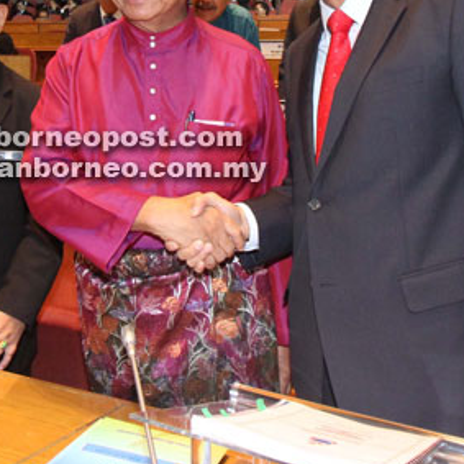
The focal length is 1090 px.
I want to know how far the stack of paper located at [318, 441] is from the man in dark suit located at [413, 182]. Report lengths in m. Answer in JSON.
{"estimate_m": 0.57}
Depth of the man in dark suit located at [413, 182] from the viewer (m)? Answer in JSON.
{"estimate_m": 1.71}
